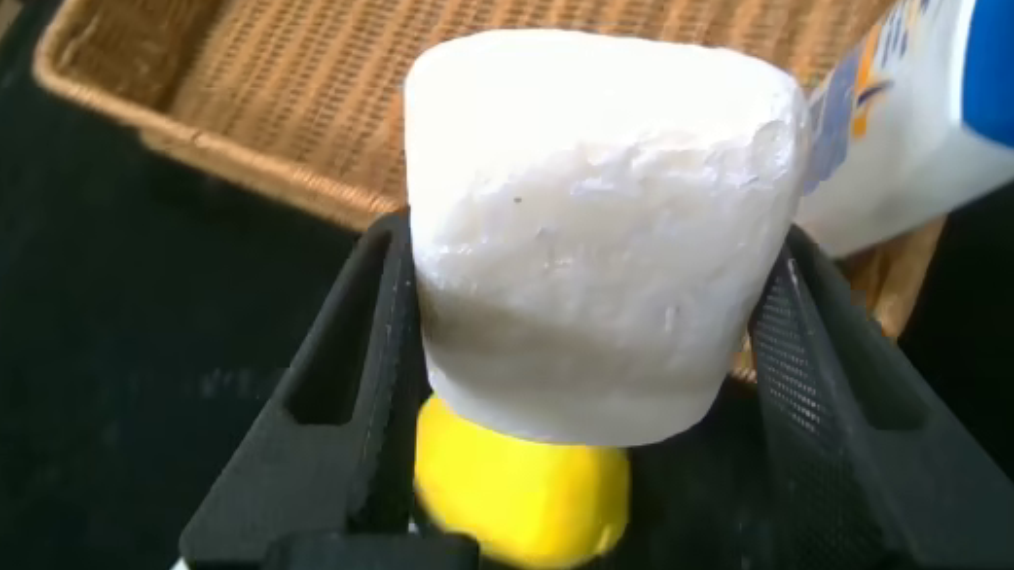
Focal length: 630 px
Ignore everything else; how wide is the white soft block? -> Best guess: 0.062 m.
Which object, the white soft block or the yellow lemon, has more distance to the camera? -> The yellow lemon is further away.
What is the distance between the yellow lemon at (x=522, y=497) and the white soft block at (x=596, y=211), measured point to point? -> About 0.132 m, straight-line.
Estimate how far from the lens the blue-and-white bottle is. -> Maybe 0.105 m.
